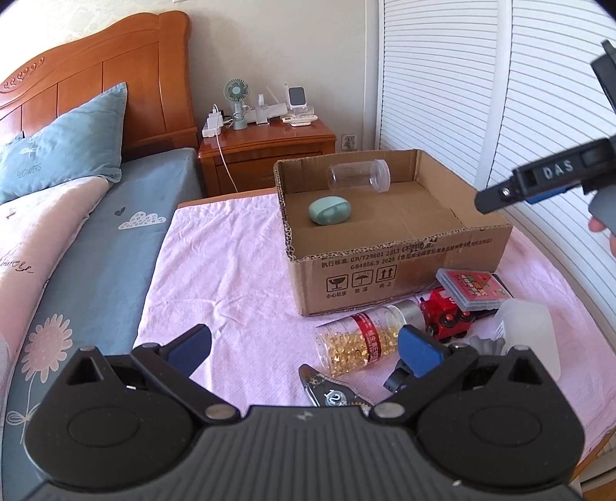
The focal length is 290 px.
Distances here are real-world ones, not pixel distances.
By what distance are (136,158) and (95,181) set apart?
1.097ft

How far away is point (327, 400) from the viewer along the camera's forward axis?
0.211 meters

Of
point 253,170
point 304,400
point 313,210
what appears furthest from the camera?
point 253,170

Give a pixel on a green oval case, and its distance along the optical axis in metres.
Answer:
(330, 211), 0.373 metres

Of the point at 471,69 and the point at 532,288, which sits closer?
the point at 532,288

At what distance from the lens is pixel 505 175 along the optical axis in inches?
22.24

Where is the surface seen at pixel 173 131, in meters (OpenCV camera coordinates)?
(-0.505, -0.494, 0.953)

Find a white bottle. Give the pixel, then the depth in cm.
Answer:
[528,328], 20.7 cm

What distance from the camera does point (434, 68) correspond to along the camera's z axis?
2.407ft

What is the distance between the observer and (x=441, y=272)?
26.7 cm

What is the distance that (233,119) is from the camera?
104.4 cm

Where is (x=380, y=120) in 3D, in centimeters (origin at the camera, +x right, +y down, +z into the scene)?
(37.3, -67.5, 124.7)

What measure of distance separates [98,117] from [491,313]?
118.7cm

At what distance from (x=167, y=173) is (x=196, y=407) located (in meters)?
0.903

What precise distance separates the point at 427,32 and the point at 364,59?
1.529 ft

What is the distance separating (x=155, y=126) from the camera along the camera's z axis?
0.927 metres

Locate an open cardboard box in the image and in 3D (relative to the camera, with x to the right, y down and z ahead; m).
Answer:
[404,262], at (0.095, 0.003, 0.259)

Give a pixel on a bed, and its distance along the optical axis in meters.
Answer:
(77,239), 0.565 meters

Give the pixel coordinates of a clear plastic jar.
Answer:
(358, 175)

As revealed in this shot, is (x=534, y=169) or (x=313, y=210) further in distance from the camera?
(x=313, y=210)

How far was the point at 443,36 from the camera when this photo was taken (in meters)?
0.620

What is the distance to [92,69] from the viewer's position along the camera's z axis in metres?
0.732

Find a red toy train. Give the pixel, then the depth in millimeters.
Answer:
(447, 314), 240 millimeters
